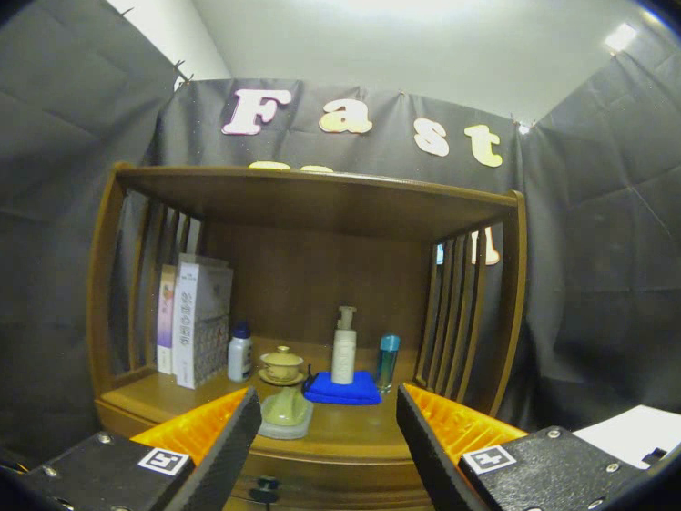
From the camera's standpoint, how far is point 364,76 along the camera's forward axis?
2.18 metres

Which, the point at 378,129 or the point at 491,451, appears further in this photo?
the point at 378,129

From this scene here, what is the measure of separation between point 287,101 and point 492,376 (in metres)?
1.39

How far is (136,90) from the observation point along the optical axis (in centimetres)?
86.9

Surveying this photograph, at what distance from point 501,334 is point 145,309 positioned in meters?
0.55

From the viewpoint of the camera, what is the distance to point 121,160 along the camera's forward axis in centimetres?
86.5

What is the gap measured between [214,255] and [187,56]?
207.4cm

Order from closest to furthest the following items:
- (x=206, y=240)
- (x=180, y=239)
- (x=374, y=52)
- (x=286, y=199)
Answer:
(x=286, y=199)
(x=180, y=239)
(x=206, y=240)
(x=374, y=52)

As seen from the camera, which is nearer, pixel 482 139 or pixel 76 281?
pixel 76 281

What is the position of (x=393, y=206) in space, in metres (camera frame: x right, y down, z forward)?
(0.074, -0.078, 0.402)

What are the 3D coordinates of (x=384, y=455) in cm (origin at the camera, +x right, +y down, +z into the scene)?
(6.0, 28.9, 29.2)

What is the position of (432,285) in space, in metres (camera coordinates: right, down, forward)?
(0.200, 0.074, 0.621)

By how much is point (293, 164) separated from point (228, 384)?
93.7 cm

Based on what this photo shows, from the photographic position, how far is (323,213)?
1.599 ft

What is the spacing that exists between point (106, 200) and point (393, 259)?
1.866ft

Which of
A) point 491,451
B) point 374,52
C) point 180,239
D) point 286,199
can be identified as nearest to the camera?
point 491,451

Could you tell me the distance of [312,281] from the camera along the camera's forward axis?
0.65 meters

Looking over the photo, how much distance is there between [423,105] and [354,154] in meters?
0.58

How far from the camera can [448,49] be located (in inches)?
66.33

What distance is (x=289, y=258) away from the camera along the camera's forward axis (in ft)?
2.15

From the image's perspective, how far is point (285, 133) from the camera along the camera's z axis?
45.44 inches

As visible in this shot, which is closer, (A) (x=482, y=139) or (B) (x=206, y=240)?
(B) (x=206, y=240)

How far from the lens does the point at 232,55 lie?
2004 millimetres
